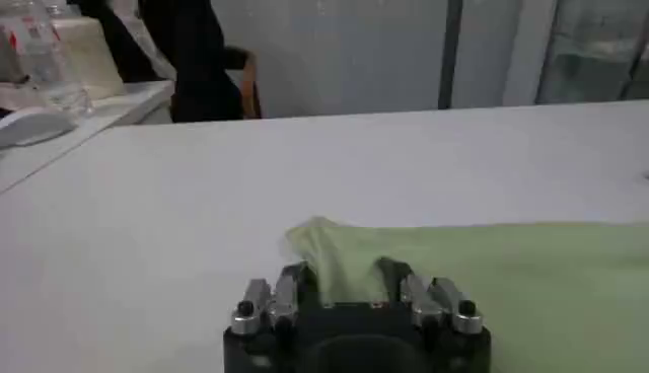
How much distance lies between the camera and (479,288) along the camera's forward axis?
203 mm

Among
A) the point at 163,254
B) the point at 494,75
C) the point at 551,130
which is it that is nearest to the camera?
the point at 163,254

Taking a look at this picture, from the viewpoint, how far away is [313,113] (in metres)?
1.805

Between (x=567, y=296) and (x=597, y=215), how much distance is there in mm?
96

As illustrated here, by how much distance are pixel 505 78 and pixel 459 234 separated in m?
1.742

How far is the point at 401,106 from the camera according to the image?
69.80 inches

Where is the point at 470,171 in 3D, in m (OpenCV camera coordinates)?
(0.136, -0.018, 0.314)

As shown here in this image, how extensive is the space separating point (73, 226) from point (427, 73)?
1.682 m

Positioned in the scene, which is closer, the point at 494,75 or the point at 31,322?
the point at 31,322

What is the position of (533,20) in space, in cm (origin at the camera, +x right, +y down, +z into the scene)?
(88.2, -72.0, 140.4)

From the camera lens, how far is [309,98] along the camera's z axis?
1764 millimetres

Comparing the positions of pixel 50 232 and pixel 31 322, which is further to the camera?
pixel 50 232

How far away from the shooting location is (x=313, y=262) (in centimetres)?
22.8

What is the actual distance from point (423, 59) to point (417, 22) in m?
0.170

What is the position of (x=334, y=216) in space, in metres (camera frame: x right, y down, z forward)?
(0.007, 0.021, 0.277)

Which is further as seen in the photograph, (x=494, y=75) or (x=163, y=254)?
(x=494, y=75)

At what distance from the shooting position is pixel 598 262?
21.0cm

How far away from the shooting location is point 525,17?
1.459 m

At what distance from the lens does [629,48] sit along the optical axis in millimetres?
936

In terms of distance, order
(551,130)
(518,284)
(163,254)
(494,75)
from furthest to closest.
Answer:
(494,75)
(551,130)
(163,254)
(518,284)

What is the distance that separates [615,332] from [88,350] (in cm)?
29.0

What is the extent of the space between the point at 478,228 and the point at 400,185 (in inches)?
3.19

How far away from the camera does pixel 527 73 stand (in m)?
1.483
